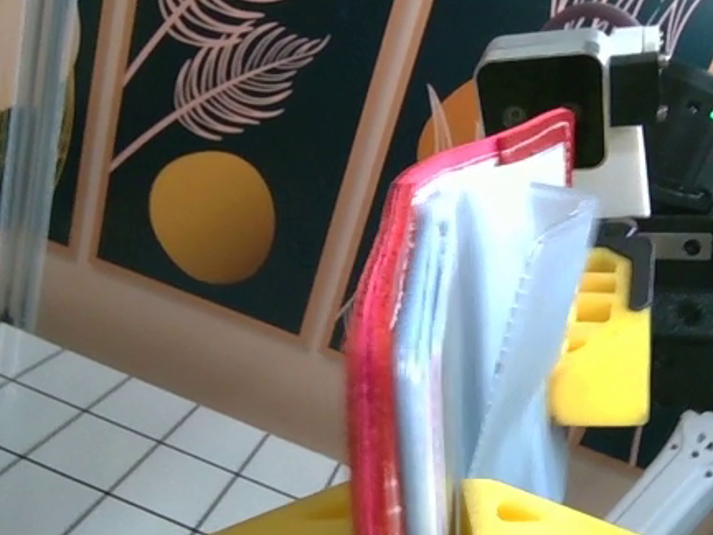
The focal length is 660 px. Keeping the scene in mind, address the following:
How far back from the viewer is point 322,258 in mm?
848

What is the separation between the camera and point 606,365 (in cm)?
17.0

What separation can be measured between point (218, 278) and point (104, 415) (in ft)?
0.72

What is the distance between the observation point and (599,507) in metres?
0.83

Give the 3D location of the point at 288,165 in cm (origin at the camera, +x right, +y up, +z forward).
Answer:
(-8.4, 12.6, 82.6)

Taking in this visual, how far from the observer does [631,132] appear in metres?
0.21

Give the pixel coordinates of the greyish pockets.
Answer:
(502, 316)

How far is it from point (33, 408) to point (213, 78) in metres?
0.44

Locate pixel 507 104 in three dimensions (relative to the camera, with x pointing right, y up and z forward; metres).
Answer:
(0.051, 0.055, 0.217)

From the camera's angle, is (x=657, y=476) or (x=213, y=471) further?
(x=213, y=471)

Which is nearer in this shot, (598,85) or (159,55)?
(598,85)

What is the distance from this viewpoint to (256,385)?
0.92m

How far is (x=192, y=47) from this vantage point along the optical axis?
0.81 metres

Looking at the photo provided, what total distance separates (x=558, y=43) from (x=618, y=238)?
0.07 meters

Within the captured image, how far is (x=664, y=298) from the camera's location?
0.23m

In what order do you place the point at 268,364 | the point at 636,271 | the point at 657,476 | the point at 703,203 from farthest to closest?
the point at 268,364 → the point at 657,476 → the point at 703,203 → the point at 636,271

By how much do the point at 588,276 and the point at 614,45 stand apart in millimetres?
76

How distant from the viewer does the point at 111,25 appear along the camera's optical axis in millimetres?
835
